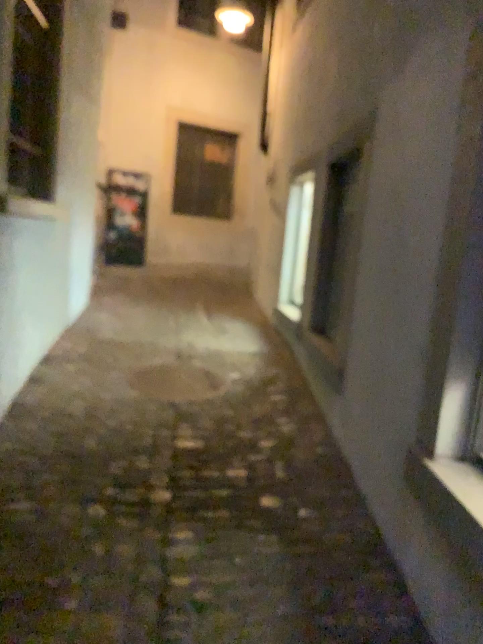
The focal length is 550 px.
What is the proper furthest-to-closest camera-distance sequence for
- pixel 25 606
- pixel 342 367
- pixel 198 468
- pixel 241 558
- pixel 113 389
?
pixel 113 389, pixel 342 367, pixel 198 468, pixel 241 558, pixel 25 606

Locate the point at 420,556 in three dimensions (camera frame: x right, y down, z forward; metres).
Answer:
(0.57, 0.76, 1.73)

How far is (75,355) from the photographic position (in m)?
4.00

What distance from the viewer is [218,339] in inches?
191

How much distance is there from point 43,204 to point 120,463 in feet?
5.73

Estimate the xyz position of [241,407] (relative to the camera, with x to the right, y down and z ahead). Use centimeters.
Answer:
(1, 57, 336)

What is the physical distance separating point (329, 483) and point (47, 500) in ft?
3.98

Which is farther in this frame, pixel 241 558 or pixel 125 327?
pixel 125 327

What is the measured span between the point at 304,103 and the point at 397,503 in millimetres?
3686

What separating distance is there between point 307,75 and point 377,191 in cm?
253

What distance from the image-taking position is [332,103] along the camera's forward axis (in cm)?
380

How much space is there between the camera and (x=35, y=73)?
346 cm

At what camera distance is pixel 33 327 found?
3.40m

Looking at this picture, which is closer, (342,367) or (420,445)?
(420,445)

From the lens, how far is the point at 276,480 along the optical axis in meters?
2.50

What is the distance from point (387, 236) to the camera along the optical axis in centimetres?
233

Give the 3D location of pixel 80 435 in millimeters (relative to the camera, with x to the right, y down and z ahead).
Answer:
(-809, 608, 2777)

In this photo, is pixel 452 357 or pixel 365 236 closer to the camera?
pixel 452 357

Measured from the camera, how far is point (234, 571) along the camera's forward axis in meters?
1.87

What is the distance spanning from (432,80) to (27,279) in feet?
7.95

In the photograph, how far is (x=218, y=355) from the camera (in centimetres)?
443

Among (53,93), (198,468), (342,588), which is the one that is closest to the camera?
(342,588)

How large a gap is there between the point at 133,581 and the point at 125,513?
0.38 meters
